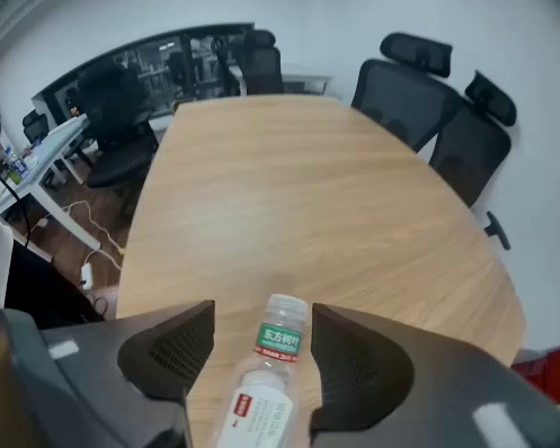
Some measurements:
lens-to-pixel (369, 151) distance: 50.1 centimeters.
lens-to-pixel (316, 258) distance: 27.6 centimeters.
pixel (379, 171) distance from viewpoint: 44.1 centimeters.
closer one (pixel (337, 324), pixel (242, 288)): Pixel (337, 324).
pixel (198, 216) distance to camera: 29.8 centimeters.
